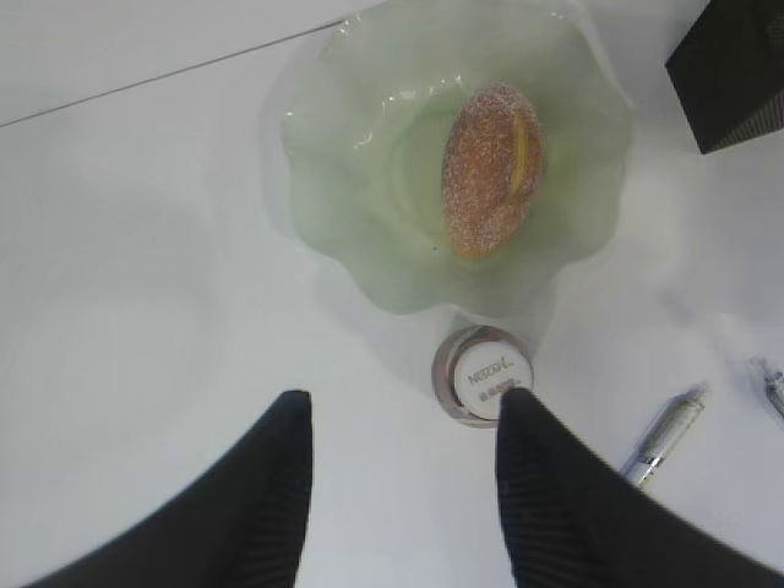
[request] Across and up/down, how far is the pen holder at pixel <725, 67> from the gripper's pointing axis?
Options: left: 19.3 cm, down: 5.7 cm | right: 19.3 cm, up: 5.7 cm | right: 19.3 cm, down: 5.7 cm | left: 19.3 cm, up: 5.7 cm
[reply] right: 19.3 cm, up: 5.7 cm
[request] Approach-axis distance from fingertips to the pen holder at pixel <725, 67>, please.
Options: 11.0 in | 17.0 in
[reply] 11.0 in
